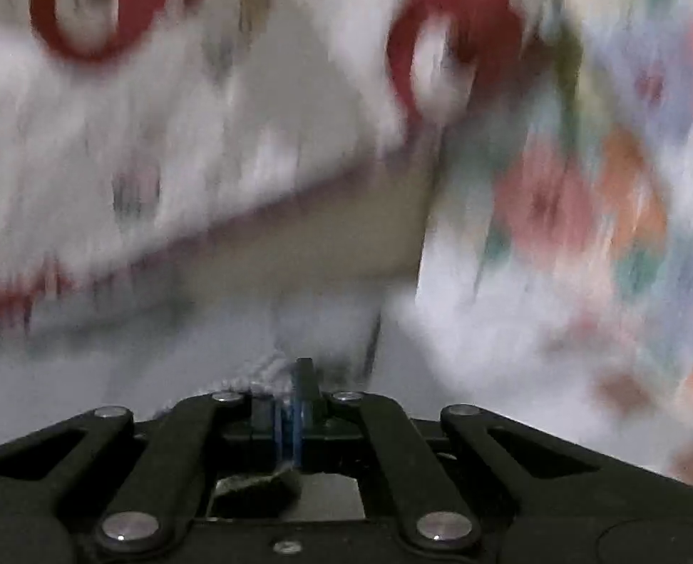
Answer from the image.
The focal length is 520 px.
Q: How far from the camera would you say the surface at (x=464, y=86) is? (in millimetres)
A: The camera is 642 mm from the surface at (x=464, y=86).
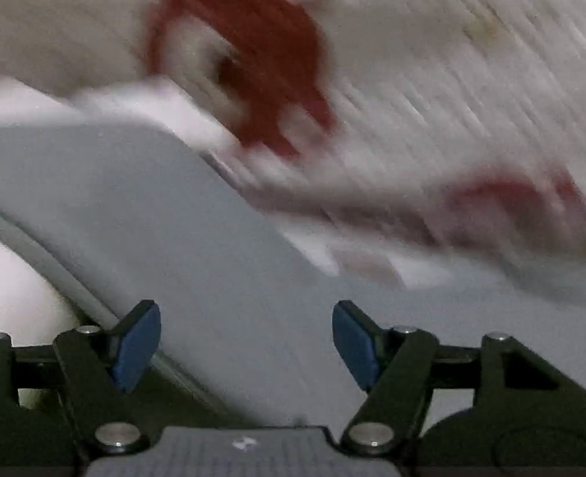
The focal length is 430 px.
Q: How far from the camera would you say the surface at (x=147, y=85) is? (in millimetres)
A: The camera is 433 mm from the surface at (x=147, y=85).
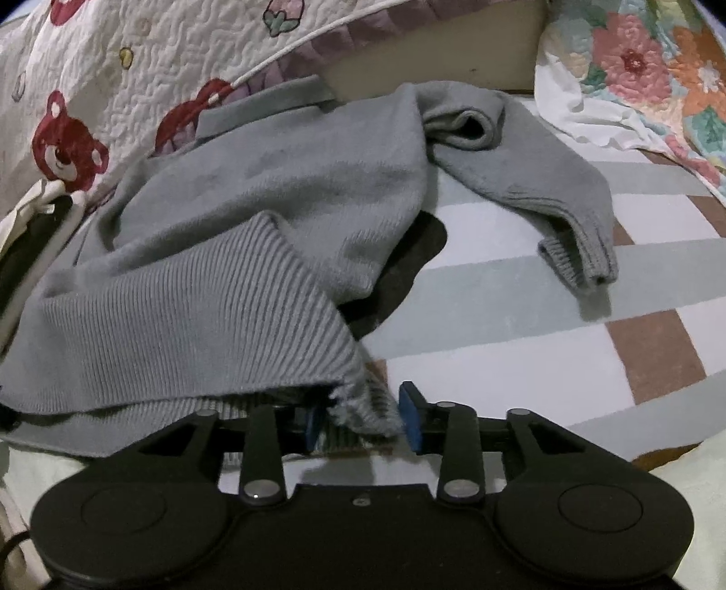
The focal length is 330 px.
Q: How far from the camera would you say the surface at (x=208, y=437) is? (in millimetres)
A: The camera is 75 mm from the surface at (x=208, y=437).
